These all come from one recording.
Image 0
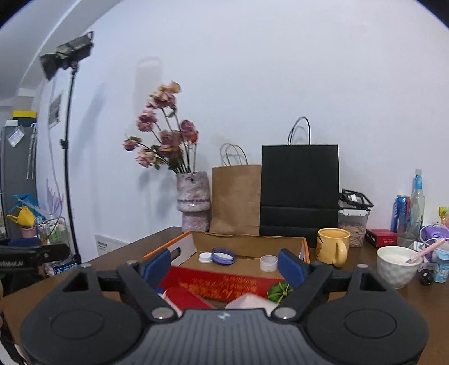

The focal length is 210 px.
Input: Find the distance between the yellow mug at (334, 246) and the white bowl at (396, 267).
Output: 18.8 cm.
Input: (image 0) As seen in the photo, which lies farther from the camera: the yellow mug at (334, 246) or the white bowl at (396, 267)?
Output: The yellow mug.
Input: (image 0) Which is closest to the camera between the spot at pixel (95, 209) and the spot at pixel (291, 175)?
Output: The spot at pixel (291, 175).
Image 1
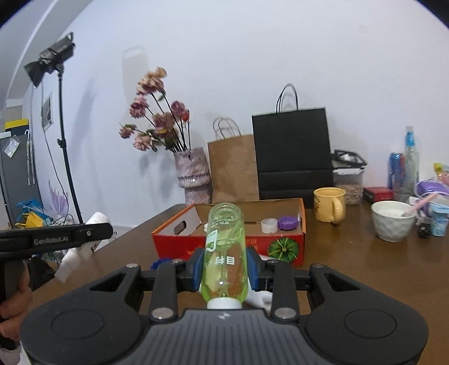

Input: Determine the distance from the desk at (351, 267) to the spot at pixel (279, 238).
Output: 15.2 cm.
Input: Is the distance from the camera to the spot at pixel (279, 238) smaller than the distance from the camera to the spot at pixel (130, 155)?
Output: Yes.
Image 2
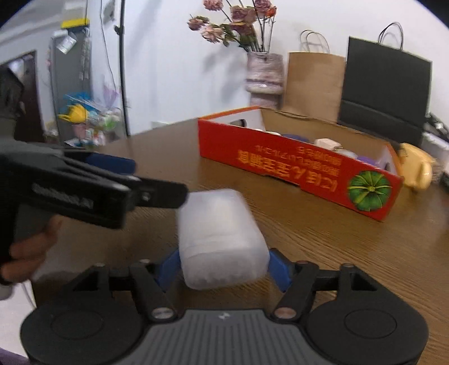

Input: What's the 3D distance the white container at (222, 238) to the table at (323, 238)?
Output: 14.0 cm.
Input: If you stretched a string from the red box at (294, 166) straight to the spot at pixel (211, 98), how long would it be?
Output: 80.1 cm.
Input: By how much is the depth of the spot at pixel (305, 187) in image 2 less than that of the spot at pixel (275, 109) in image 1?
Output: 43.9 cm.
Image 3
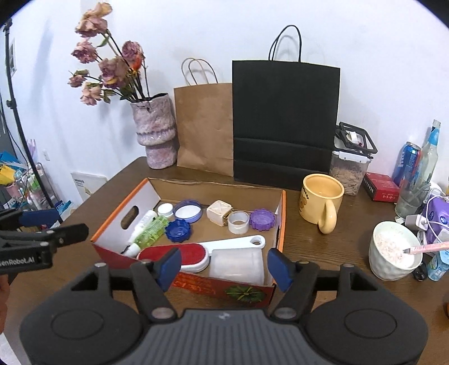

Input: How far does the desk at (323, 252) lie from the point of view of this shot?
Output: 36.6 cm.
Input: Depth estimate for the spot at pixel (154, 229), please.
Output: 40.6 cm.
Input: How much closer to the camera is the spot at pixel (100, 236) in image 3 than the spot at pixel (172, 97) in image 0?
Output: 20.9 cm.
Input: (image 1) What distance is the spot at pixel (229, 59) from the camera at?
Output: 70.7 cm.
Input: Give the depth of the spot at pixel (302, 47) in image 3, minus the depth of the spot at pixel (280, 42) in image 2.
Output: -16.5 cm.
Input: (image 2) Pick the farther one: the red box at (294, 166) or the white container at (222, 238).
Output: The red box.
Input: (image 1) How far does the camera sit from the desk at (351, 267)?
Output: 32.5 cm.
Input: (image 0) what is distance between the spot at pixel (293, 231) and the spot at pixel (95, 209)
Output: 127.0 cm.
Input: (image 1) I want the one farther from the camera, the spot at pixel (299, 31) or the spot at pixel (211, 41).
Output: The spot at pixel (211, 41).
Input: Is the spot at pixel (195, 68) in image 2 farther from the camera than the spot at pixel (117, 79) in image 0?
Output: No.
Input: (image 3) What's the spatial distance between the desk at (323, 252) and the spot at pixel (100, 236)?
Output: 43.1 cm.
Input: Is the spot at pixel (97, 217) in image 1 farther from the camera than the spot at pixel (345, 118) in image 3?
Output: No.
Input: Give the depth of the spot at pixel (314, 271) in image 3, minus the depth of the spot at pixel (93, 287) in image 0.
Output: 2.1 cm.
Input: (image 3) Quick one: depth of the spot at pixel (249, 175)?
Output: 57.0 cm.
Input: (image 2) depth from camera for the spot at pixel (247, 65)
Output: 59.2 cm.
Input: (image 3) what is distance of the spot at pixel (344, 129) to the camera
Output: 43.1 cm.
